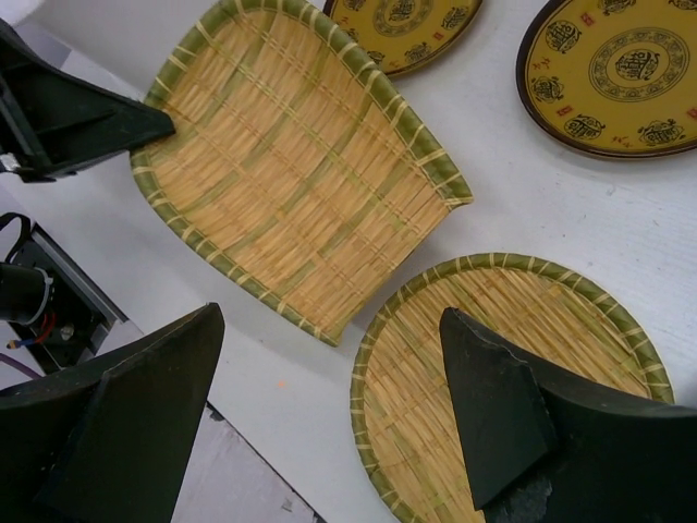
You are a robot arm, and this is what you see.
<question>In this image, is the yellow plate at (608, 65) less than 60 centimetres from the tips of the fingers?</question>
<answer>yes</answer>
